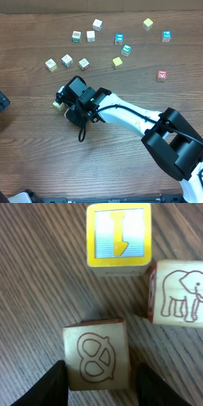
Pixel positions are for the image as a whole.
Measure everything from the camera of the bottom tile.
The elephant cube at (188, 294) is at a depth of 7.8 cm.
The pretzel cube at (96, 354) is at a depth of 8.4 cm.
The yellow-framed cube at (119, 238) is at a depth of 8.3 cm.
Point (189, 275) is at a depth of 7.8 cm.
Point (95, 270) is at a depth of 9.2 cm.
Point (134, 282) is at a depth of 11.1 cm.
